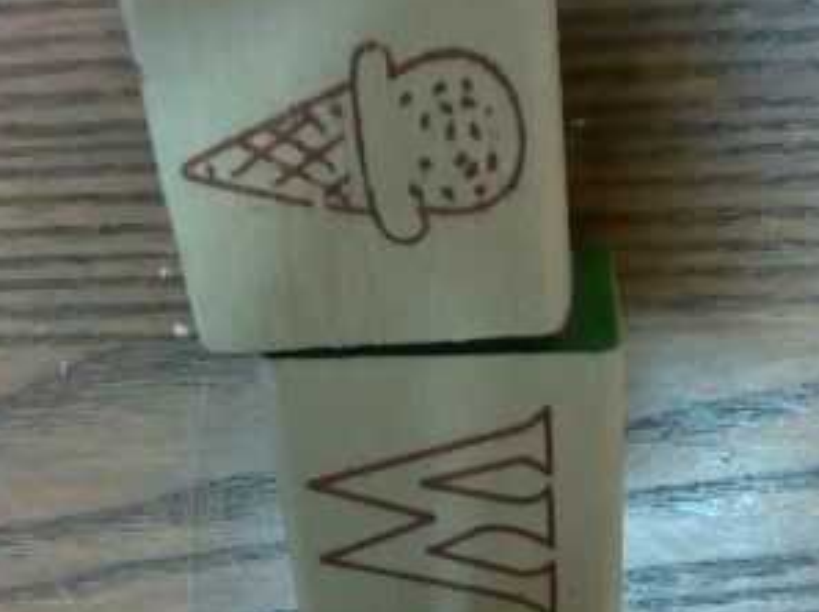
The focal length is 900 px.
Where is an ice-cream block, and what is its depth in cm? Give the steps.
Pixel: (346, 42)
Edges: (155, 152), (561, 114)
Span in the image = √((561 - 155)² + (152 - 114)²) = 408 px
Real span ≈ 2.9 cm
Distance = focal length · real span / span in the image = 900 · 2.9 / 408 = 6.4 cm
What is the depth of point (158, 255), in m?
0.101
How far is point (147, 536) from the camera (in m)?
0.117
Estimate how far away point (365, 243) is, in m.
0.066
